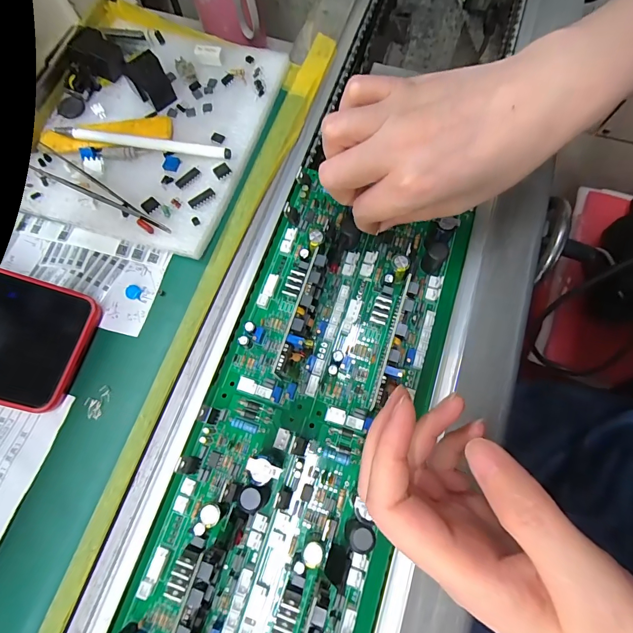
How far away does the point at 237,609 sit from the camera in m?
0.209

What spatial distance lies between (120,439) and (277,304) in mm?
127

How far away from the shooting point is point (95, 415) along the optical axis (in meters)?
0.234

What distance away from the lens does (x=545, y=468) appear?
319 millimetres

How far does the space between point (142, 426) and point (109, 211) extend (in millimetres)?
148

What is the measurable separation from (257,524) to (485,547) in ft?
0.447

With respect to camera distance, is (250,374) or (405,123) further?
(250,374)

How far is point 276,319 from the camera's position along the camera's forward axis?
262 millimetres

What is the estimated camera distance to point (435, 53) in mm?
527

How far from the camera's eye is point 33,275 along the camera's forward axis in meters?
0.265

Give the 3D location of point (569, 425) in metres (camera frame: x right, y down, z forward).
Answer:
(0.230, 0.099, 0.346)

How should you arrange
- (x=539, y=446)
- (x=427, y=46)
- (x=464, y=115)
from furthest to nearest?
(x=427, y=46) → (x=539, y=446) → (x=464, y=115)

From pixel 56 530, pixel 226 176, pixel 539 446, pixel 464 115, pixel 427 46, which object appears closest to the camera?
pixel 464 115

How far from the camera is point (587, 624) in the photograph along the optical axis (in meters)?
0.116

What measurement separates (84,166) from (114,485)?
218 mm

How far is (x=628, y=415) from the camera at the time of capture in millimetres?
343

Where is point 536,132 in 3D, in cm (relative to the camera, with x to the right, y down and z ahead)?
(10.5, -8.8, 18.1)

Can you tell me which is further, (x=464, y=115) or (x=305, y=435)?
(x=305, y=435)

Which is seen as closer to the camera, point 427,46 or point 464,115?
point 464,115

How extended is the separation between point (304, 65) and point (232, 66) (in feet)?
0.192

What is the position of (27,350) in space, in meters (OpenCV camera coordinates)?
(-0.181, 0.021, 0.238)

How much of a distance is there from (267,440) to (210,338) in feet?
0.246

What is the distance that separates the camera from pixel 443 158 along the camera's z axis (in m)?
0.184
